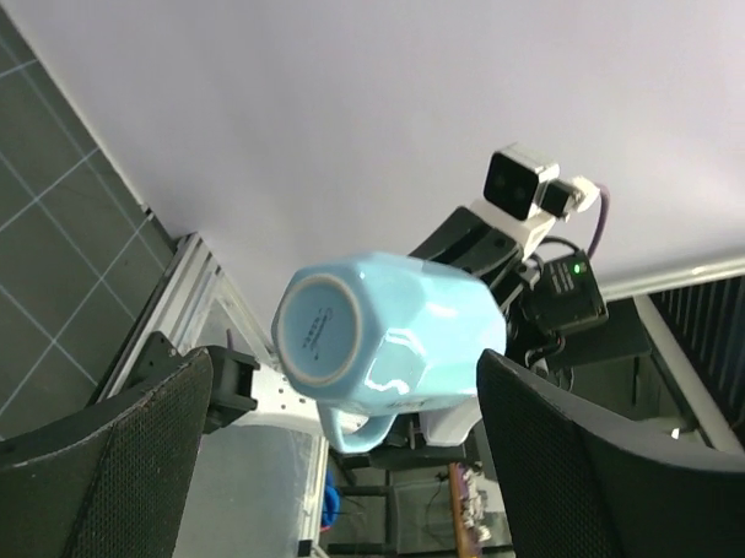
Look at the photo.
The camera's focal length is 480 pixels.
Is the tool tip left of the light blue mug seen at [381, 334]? Yes
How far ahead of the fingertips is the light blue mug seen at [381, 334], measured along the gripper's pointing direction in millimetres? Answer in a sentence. Measured along the approach axis, the fingertips are short of the light blue mug seen at [381, 334] by 30 mm.
